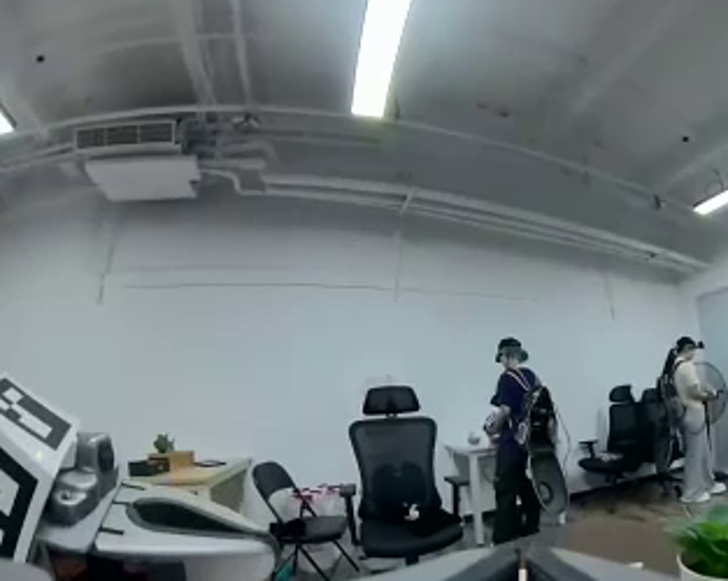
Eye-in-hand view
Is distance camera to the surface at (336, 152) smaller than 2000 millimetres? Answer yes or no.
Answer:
No.
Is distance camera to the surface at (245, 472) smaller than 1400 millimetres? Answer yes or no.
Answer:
No.
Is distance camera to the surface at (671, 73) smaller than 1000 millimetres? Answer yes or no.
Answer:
No.
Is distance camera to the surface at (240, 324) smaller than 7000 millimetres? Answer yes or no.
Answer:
Yes.
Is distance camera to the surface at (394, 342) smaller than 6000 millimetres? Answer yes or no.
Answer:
Yes.
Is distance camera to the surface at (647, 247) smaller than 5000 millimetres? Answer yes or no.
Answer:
Yes.
